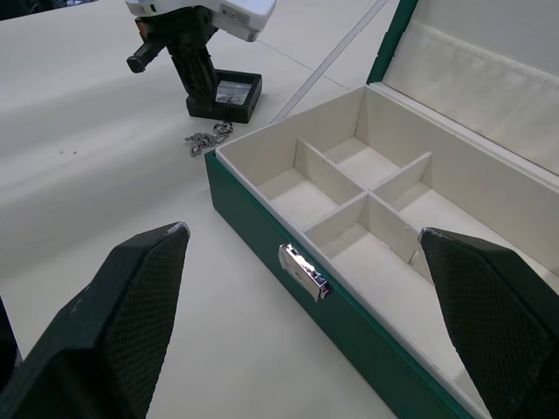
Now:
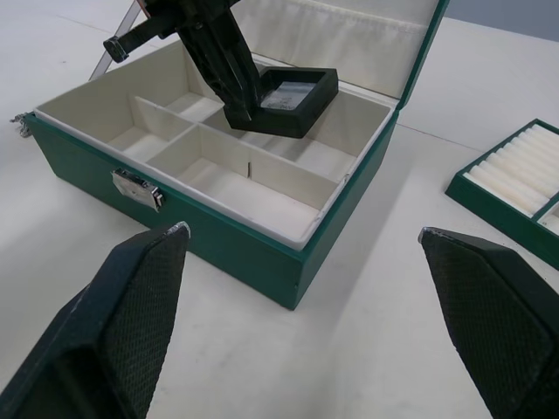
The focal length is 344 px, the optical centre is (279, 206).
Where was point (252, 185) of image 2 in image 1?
[411, 274]
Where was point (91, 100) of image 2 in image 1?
[265, 143]
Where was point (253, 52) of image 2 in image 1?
[442, 114]
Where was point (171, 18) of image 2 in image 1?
moved
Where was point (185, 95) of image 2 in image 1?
[349, 140]
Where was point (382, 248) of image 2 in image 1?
out of view
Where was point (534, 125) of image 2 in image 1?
out of view
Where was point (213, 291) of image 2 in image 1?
[351, 403]
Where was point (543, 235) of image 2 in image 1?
out of view
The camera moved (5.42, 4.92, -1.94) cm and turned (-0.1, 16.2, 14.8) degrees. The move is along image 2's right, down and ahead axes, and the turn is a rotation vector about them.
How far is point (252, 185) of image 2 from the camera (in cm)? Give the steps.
Match in image 1: (411, 274)
Lens distortion: small
Corrected for the turn = (411, 274) rotated by (0.1, -16.2, -14.8) degrees = (321, 247)
Shift in x = 321 - 252 = 69 px
Pixels from centre = 321 - 279 = 42 px
Depth = (focal length * move right - pixels from centre * move ahead) / shift = (344 * 5.42 - 42 * (-1.94)) / 69 = (1864.48 - (-81.48)) / 69 = 1945.96 / 69 = 28.2 cm
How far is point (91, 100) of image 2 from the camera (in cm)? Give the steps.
Match in image 1: (265, 143)
Lens distortion: small
Corrected for the turn = (265, 143) rotated by (0.1, -16.2, -14.8) degrees = (148, 158)
Shift in y = 158 - 100 = 58 px
Pixels from centre = 158 - 206 = -48 px
Depth = (focal length * move down - pixels from centre * move ahead) / shift = (344 * 4.92 - (-48) * (-1.94)) / 58 = (1692.48 - 93.12) / 58 = 1599.36 / 58 = 27.6 cm
